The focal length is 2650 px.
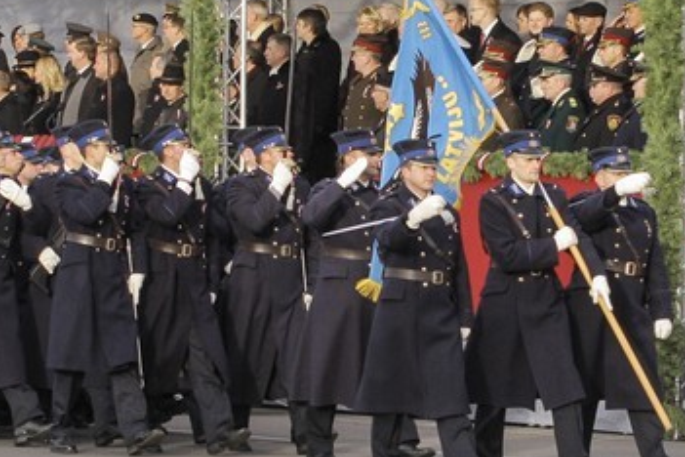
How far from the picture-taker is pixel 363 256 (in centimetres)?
1446

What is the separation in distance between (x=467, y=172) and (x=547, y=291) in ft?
12.6

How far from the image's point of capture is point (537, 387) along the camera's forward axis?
44.7 ft

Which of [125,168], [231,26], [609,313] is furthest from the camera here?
[231,26]

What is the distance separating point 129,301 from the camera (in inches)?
606

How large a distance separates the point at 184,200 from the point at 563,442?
287 cm

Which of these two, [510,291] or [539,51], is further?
[539,51]

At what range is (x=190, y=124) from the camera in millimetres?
18850

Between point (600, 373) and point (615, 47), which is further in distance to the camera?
point (615, 47)

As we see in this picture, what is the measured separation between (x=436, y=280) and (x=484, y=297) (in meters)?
0.34

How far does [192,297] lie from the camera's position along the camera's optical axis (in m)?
15.6

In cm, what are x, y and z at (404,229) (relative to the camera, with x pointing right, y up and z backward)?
(32, 0, -1367)

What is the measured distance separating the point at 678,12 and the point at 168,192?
3497 millimetres

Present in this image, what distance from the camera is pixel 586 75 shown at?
18648 millimetres

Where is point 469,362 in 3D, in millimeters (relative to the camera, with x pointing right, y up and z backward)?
(664, -700, -13897)

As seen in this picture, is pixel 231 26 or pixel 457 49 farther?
pixel 231 26

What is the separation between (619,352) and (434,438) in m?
3.19

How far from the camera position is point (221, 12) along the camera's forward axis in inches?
746

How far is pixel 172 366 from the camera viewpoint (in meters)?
15.6

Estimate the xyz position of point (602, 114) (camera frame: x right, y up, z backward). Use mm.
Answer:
(1692, 745, -17280)

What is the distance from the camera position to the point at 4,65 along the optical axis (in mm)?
23558

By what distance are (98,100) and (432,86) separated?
6344mm

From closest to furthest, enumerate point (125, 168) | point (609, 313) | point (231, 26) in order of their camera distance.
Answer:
1. point (609, 313)
2. point (125, 168)
3. point (231, 26)
